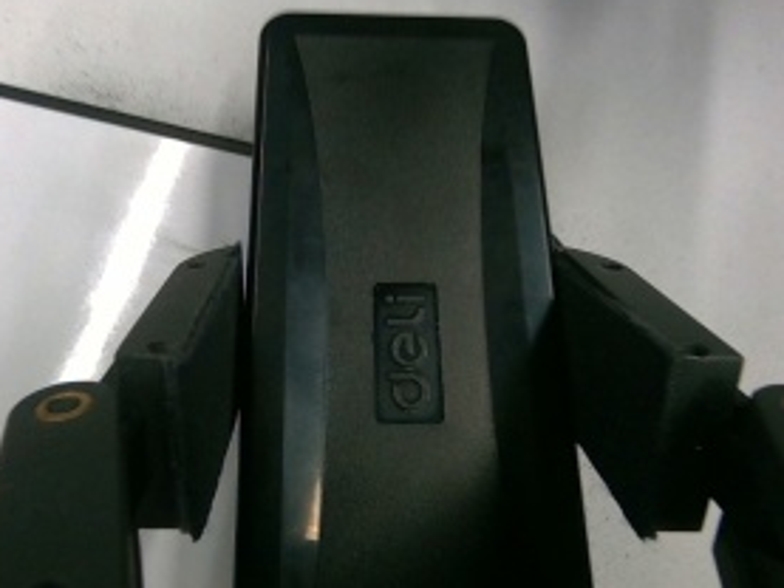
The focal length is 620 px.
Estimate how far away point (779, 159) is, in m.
0.146
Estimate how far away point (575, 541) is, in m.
0.076
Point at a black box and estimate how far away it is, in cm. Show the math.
Position in the image: (394, 326)
Opposite edges: (250, 305), (553, 305)
Apparent span = 553 - 250 = 303 px
Real span ≈ 4.3 cm
Distance from the camera = focal length * real span / apparent span = 620 * 4.3 / 303 = 8.8 cm
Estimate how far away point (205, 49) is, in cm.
15.0
